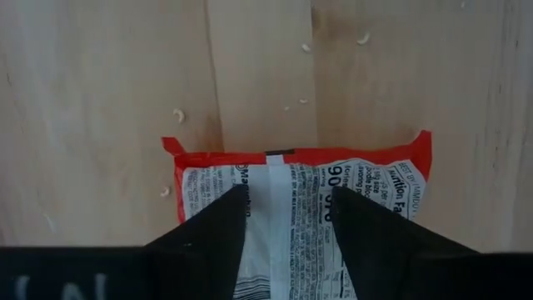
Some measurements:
1. Fingertips: closer than 2 centimeters to the red-trimmed noodle packet seen at <375, 179>? Write 1 for yes and 0 for no.
0
